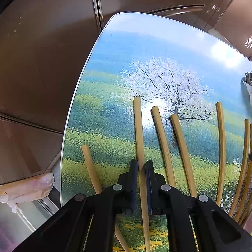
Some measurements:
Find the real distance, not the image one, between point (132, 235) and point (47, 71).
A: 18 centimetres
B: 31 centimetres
B
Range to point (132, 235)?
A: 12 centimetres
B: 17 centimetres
A
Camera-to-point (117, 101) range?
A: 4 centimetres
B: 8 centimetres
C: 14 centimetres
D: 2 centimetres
C
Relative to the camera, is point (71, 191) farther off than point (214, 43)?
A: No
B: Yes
A
